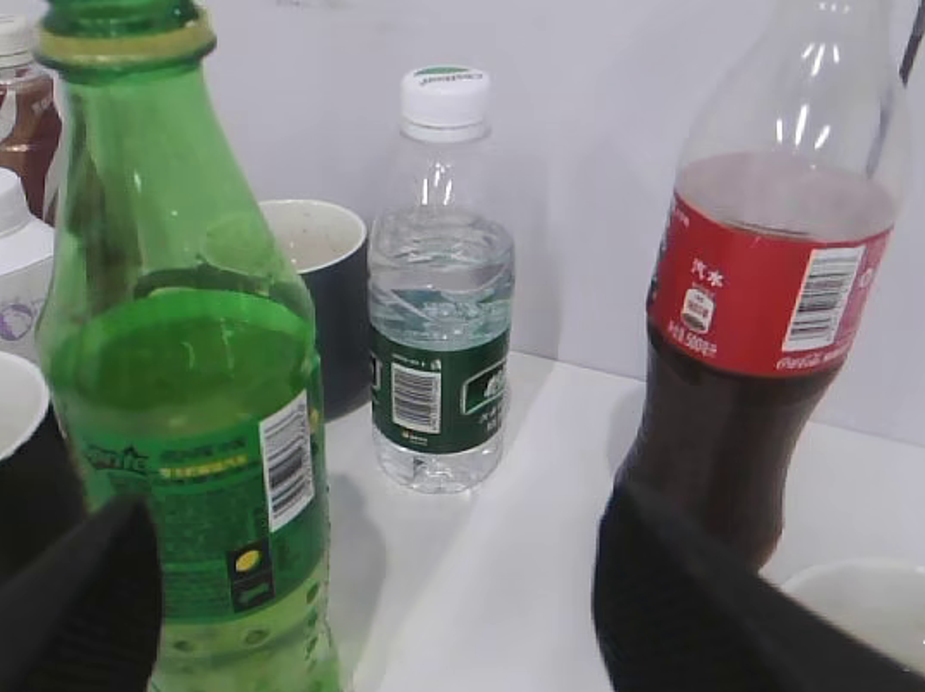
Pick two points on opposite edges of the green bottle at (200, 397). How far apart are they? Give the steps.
Actual size ≈ 5.4 cm
Endpoints: (58, 414), (318, 384)
Size in pixels = sqrt((318 - 58)^2 + (414 - 384)^2) = 262 px
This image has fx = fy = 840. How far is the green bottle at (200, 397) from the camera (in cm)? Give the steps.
Distance = focal length * actual size / size in pixels = 840 * 5.4 / 262 = 17.3 cm
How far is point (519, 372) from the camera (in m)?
0.43
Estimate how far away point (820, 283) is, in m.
0.23
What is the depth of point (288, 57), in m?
0.41
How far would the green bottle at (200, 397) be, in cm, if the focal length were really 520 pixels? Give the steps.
Distance = focal length * actual size / size in pixels = 520 * 5.4 / 262 = 10.7 cm
